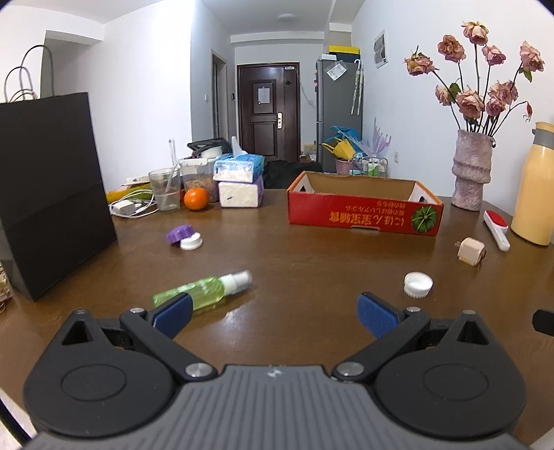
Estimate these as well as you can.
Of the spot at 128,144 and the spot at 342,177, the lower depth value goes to the spot at 342,177.
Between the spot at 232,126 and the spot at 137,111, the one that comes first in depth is the spot at 137,111.
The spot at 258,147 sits four hundred ninety-six centimetres from the camera.
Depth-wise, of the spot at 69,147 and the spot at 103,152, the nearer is the spot at 69,147.
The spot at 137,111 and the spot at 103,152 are seventy-nine centimetres apart.
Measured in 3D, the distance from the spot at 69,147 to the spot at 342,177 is sixty-eight centimetres.
